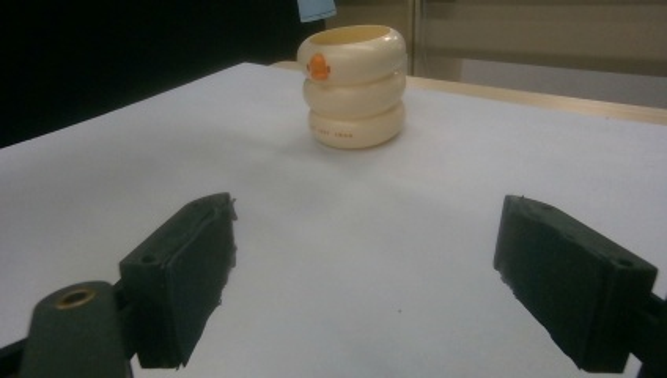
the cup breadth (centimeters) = 9.5
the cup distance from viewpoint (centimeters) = 30.4
